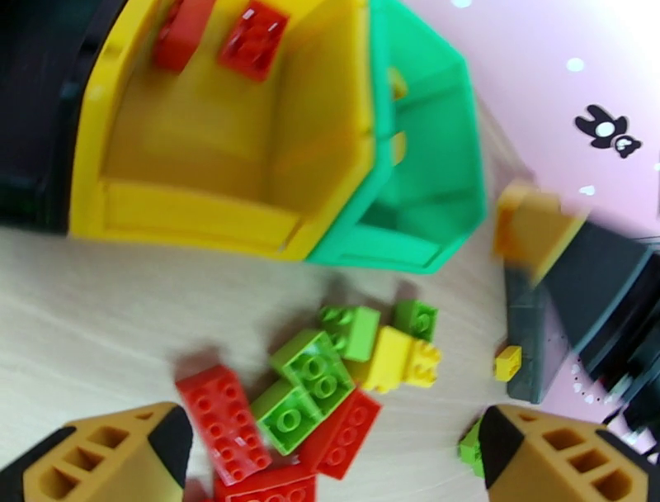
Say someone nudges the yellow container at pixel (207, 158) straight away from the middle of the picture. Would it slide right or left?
left
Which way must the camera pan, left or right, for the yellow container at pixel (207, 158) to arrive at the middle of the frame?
left
